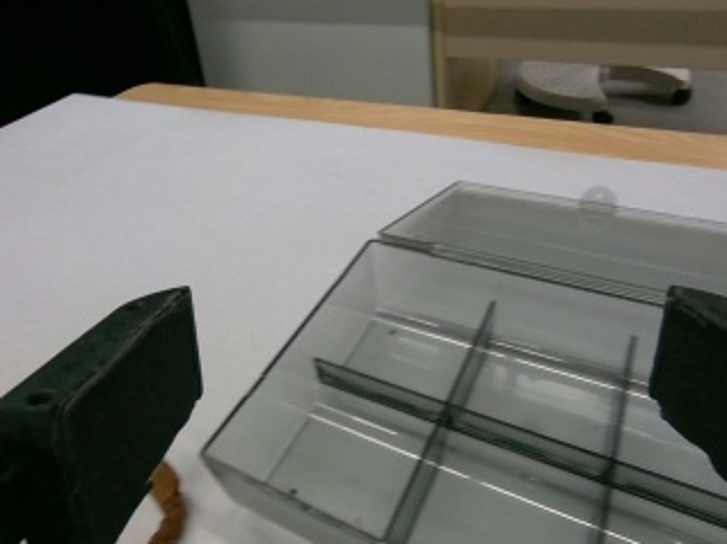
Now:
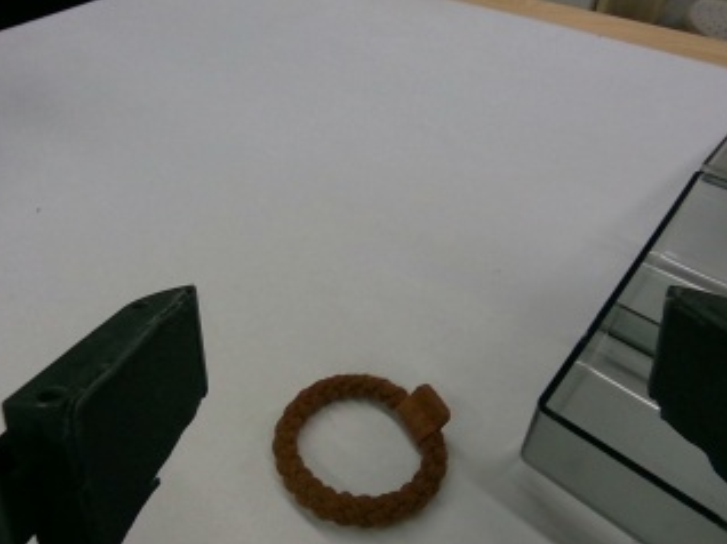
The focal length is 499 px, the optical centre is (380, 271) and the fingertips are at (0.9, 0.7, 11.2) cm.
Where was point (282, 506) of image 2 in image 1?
out of view
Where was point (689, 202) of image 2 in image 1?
[364, 262]
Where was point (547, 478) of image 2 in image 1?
[265, 517]
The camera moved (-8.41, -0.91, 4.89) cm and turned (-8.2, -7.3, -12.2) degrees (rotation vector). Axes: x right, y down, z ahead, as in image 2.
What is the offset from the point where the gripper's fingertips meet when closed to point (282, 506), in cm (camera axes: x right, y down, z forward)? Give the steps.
Match in image 1: out of view, so can't triangulate
Depth ≈ 15.1 cm
Right of the camera = (x − centre x) × depth ÷ focal length = (282 − 380) × 15.1 ÷ 499 = -3.0 cm
Down from the camera = (y − centre y) × depth ÷ focal length = (506 − 271) × 15.1 ÷ 499 = 7.1 cm
From the fingertips = (right, down, depth) − fingertips = (-3.0, 7.1, 15.1) − (0.9, 0.7, 11.2) = (-3.9, 6.4, 3.9) cm
Is that point where the fingertips would close? no
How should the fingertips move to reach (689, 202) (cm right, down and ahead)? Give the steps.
Match in image 1: (364, 262)
Lens distortion: small
Corrected for the turn = (364, 262) rotated by (8.2, 7.3, 12.2) degrees = (438, 194)
Disparity in x = 438 − 689 = -251 px
Pixels from centre = 438 − 380 = 58 px
Depth = (focal length × move right − pixels from centre × move ahead) ÷ disparity = (499 × (-8.41) − 58 × 4.89) ÷ (-251) = (-4196.59 − 283.62) ÷ (-251) = -4480.21 ÷ (-251) = 17.8 cm
Right of the camera = (x − centre x) × depth ÷ focal length = (689 − 380) × 17.8 ÷ 499 = 11.0 cm
Down from the camera = (y − centre y) × depth ÷ focal length = (202 − 271) × 17.8 ÷ 499 = -2.5 cm
From the fingertips = (right, down, depth) − fingertips = (11.0, -2.5, 17.8) − (0.9, 0.7, 11.2) = (10.1, -3.2, 6.6) cm
Is that point where the fingertips would close? no
